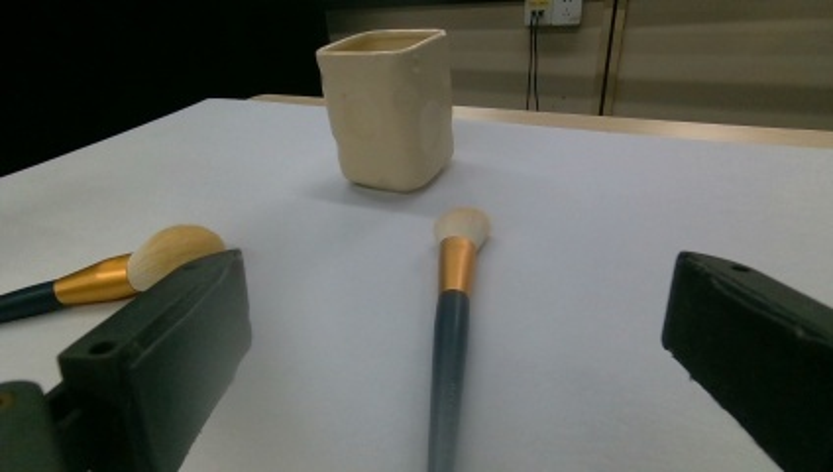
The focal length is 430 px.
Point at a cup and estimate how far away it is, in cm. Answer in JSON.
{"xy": [386, 73], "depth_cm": 28.6}
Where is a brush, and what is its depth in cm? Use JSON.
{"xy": [126, 274], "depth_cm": 25.8}
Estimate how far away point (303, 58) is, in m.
1.405
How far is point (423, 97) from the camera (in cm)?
30.7
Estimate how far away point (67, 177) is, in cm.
45.5
